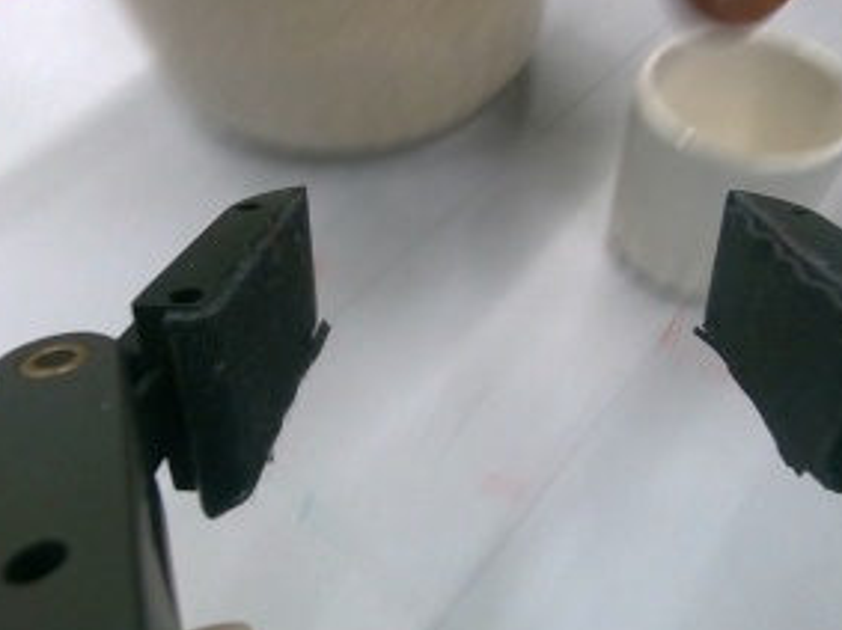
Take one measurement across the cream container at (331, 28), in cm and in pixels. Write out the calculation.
Actual size ~ 14.5 cm
Edges: (153, 46), (534, 46)
Size in pixels = 534 - 153 = 381 px
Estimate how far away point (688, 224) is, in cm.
19.3
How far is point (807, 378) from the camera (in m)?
0.088
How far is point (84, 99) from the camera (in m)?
0.295
